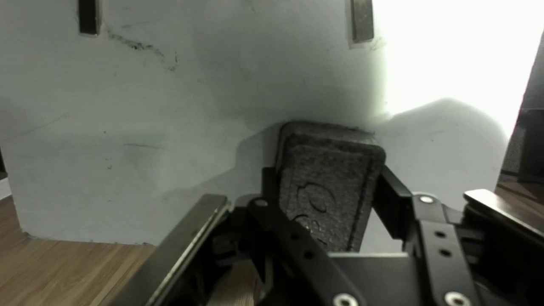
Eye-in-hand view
<question>At what distance from the camera does the white panel near (170, 127) appear?
A) 9.8 cm B) 18.0 cm C) 33.0 cm D) 60.6 cm</question>
<answer>B) 18.0 cm</answer>
<question>Need to know if the surface at (67, 256) is further from the camera than the surface at (430, 21).
A) No B) Yes</question>
<answer>B) Yes</answer>
<question>Measure the surface at (430, 21) to the white panel near (170, 127), straight line.
A) 2.9 cm B) 14.7 cm C) 4.9 cm D) 8.5 cm</question>
<answer>B) 14.7 cm</answer>
<question>Distance of the dark grey oblong block near (327, 170) relative to the surface at (213, 53)?
A) 82.6 cm B) 8.5 cm C) 38.8 cm D) 18.2 cm</question>
<answer>B) 8.5 cm</answer>
<question>I'm trying to figure out if the dark grey oblong block near (327, 170) or the surface at (457, 241) is closer to the camera. Which?
A) the surface at (457, 241) B) the dark grey oblong block near (327, 170)</question>
<answer>A) the surface at (457, 241)</answer>
<question>Tell me which of the surface at (417, 80) and the surface at (80, 122) sits nearer to the lens.
A) the surface at (80, 122) B) the surface at (417, 80)</question>
<answer>B) the surface at (417, 80)</answer>
<question>What depth would a depth sensor at the camera report for the surface at (213, 53)?
A) 30.6 cm B) 16.6 cm C) 104.7 cm D) 56.6 cm</question>
<answer>B) 16.6 cm</answer>
